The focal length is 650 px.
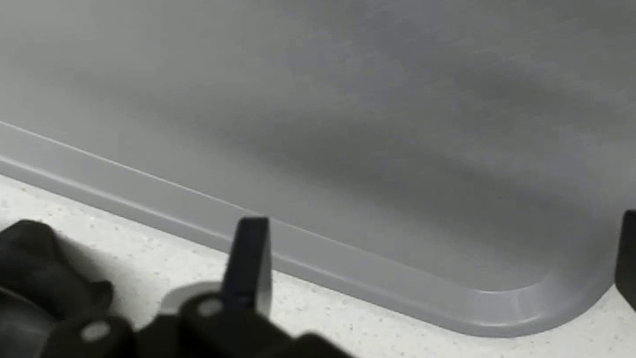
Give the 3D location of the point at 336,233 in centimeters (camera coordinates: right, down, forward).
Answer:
(1.0, 2.9, 34.6)

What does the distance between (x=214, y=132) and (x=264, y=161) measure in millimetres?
28

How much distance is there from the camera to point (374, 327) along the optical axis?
0.39 m

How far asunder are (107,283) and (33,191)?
0.07m

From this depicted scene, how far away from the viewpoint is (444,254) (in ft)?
1.13

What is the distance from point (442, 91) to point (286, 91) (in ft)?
0.23

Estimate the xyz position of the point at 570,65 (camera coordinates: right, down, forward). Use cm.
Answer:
(10.7, -4.8, 27.4)

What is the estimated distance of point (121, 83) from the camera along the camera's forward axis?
30.8 centimetres

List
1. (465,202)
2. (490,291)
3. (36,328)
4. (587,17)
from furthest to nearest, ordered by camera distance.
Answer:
(36,328) → (490,291) → (465,202) → (587,17)

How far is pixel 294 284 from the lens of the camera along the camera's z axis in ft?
1.23

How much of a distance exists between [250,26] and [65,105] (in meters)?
0.11

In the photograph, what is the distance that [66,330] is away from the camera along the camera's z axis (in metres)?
0.11

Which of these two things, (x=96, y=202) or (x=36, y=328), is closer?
(x=96, y=202)

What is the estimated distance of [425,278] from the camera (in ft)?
1.16

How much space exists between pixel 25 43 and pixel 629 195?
0.957 feet

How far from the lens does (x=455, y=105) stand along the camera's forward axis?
29.1cm

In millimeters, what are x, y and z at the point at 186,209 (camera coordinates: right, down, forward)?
(-69, 16, 341)

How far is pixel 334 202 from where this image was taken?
0.33 meters

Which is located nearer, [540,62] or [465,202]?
[540,62]

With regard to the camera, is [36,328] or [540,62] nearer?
[540,62]

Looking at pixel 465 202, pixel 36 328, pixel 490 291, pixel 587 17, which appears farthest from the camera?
pixel 36 328

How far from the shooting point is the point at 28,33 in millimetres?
298
